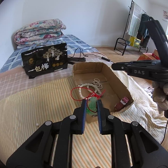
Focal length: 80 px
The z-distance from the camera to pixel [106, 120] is 2.9 inches.
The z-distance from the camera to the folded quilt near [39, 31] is 29.0 inches.
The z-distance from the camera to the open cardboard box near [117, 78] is 12.2 inches.
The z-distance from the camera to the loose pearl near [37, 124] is 7.8 inches.
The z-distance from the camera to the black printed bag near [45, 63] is 13.8 inches.
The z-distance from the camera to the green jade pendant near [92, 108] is 4.5 inches.
